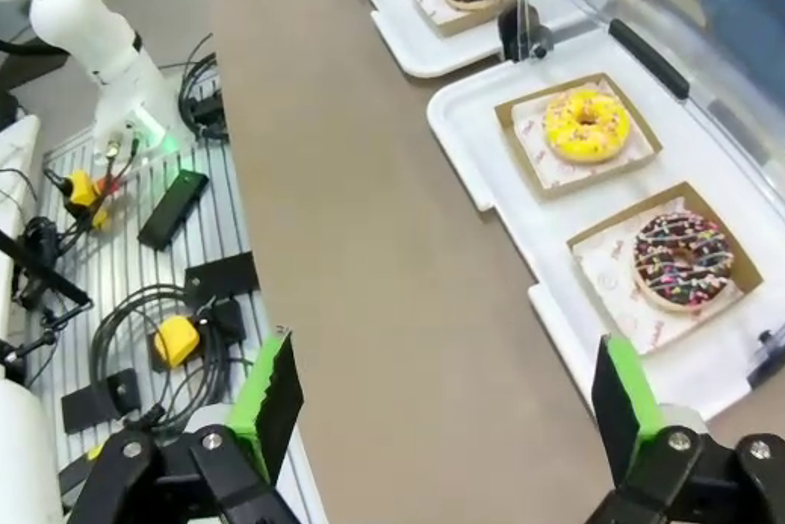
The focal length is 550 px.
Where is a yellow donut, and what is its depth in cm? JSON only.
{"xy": [587, 123], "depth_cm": 58.5}
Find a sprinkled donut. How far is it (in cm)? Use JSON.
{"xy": [681, 252], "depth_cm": 44.4}
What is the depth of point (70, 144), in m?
1.02
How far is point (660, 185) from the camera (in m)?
0.53
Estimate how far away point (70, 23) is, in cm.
70.0
